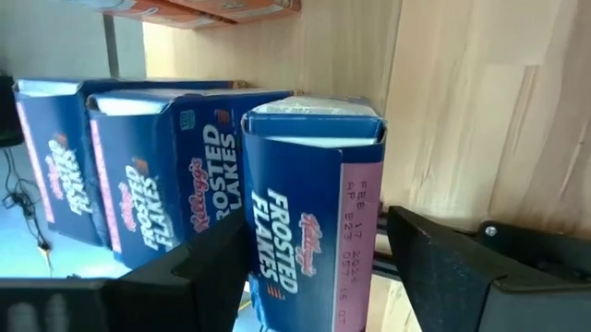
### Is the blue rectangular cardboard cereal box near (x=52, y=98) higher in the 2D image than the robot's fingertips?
Yes.

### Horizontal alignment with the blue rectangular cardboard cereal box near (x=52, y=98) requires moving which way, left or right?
Left.

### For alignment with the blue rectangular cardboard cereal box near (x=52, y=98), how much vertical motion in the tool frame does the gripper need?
Up: 4.2 centimetres.

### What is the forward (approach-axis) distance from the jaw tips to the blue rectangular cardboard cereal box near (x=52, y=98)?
1.5 centimetres.

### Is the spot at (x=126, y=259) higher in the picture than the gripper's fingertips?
No.

